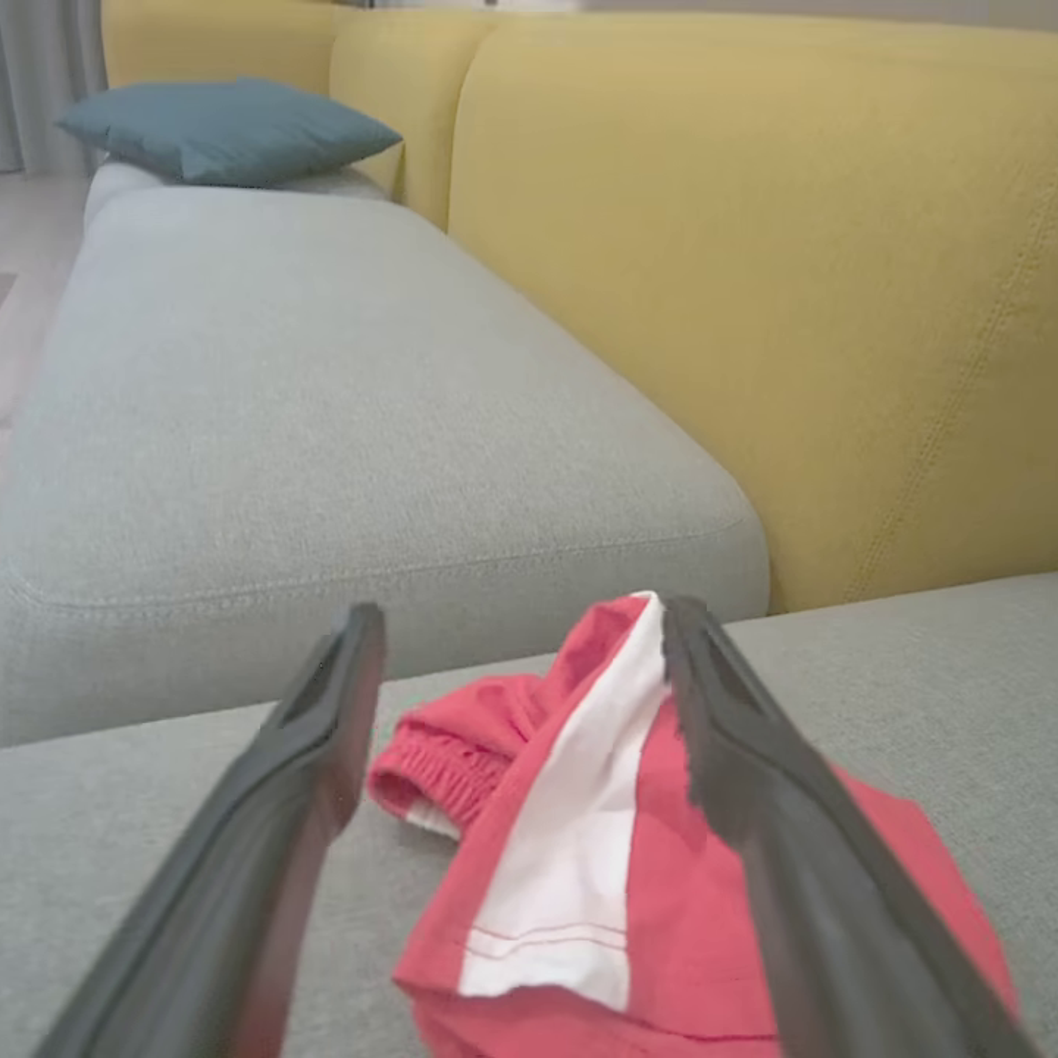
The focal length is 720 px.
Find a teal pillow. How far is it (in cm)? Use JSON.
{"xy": [225, 128], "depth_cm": 124.5}
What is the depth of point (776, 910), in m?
0.068
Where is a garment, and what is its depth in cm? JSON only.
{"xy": [606, 867], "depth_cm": 19.3}
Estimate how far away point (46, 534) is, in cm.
41.5
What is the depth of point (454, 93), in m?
1.270
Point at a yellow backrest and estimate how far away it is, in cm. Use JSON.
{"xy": [829, 293], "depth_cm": 54.5}
